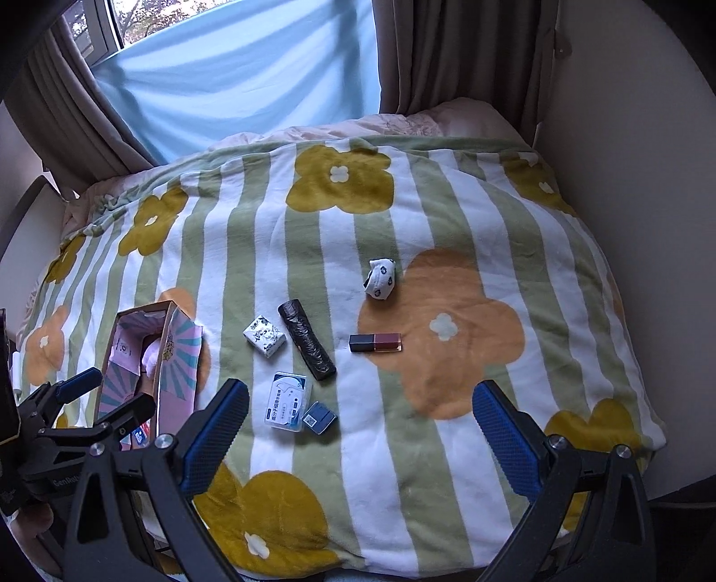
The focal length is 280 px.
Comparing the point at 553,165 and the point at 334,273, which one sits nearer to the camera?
the point at 334,273

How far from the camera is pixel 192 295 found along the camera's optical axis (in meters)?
0.52

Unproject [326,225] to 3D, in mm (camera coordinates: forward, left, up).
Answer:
(523, 62, 152)

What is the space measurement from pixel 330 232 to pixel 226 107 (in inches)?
34.48

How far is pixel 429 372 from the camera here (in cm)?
40.7

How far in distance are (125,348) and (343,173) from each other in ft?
2.02

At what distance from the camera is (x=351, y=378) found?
1.398ft

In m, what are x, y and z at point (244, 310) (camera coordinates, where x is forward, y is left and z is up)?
(0.496, 0.220, -0.015)

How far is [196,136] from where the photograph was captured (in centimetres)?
87.2

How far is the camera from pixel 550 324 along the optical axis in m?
0.40

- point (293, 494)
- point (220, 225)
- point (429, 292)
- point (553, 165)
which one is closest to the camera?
point (293, 494)

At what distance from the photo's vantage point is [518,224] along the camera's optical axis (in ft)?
1.46

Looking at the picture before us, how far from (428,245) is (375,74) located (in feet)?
2.73

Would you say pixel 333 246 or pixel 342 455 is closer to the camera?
pixel 342 455

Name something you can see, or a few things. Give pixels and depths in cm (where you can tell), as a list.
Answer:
- blue-covered window (237,76)
- wall (627,134)
- white floss case (289,402): 38.4 cm
- lipstick (376,343): 43.8 cm
- patterned tissue pack (265,337): 44.7 cm
- black roll (307,346): 44.2 cm

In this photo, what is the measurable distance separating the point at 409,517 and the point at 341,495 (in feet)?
0.32

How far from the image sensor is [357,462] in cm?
33.7

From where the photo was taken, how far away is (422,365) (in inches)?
16.32
